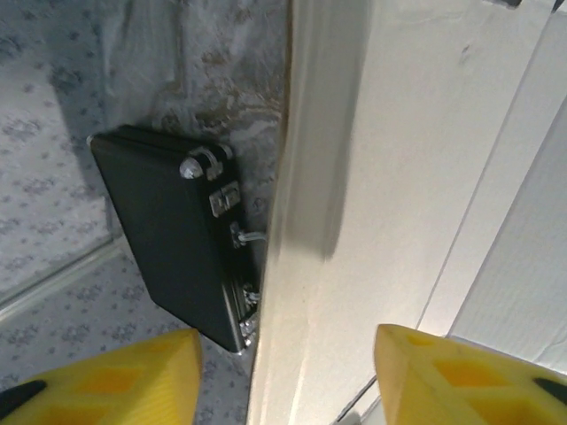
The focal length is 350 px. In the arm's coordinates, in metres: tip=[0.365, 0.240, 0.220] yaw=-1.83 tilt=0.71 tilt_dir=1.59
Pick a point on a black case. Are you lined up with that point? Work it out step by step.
Black case: pixel (169, 257)
Going straight down, the gripper lands at: (486, 124)
Gap right in the picture ≈ -0.295 m
Gap up in the picture ≈ -0.221 m
Picture right, in the arm's axes = (cos(yaw), sin(yaw)) = (cos(-1.83), sin(-1.83)) = (-0.256, -0.967)
Picture up, in the arm's axes = (-sin(yaw), cos(yaw)) = (0.967, -0.256)
Move = gap right · picture right + gap up · picture up = -0.295 · (-0.256, -0.967) + (-0.221) · (0.967, -0.256) = (-0.138, 0.342) m
Target = tip + move = (0.365, 0.240) + (-0.138, 0.342) = (0.227, 0.582) m
Distance to move = √((-0.138)² + 0.342²) = 0.369 m
Lined up (within 0.02 m)? 0.369 ≥ 0.02, so no
